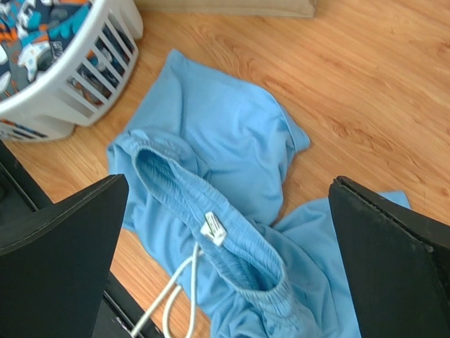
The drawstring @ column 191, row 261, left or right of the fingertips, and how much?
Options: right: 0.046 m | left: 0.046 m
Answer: left: 0.046 m
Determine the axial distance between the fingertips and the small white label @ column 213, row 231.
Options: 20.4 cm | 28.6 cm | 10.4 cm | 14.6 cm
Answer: 10.4 cm
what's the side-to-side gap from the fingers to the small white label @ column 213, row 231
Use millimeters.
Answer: Left: 16 mm.
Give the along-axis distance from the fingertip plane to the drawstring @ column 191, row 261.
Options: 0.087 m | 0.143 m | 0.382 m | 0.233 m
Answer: 0.087 m
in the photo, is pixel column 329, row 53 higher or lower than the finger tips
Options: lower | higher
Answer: higher
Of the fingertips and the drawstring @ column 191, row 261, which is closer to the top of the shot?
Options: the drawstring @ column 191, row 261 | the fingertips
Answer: the fingertips
